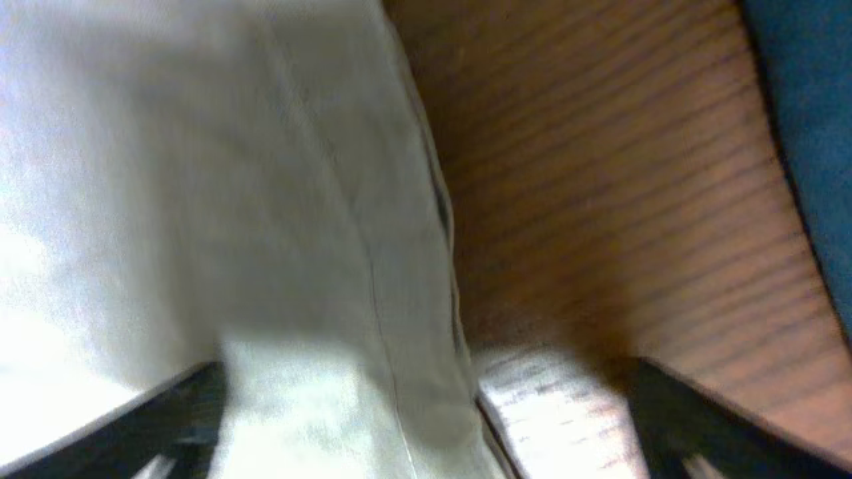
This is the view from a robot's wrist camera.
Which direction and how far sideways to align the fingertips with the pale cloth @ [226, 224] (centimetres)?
left: 4 centimetres
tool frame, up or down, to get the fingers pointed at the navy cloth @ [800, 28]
up
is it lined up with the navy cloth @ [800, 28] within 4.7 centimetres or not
no
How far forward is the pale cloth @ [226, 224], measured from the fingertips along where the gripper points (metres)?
roughly 0.01 metres
